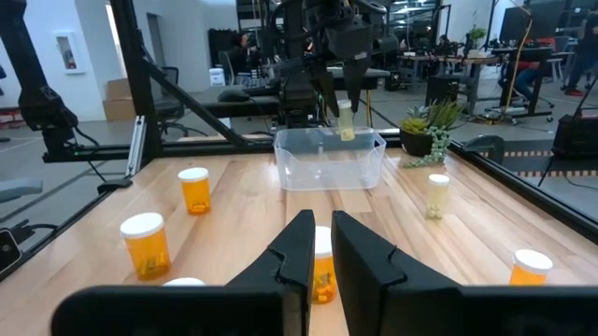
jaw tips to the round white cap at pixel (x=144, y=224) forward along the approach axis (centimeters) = 19.6
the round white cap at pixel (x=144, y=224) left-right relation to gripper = left
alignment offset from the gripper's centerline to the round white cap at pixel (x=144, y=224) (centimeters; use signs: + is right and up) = [-17.9, -11.7]
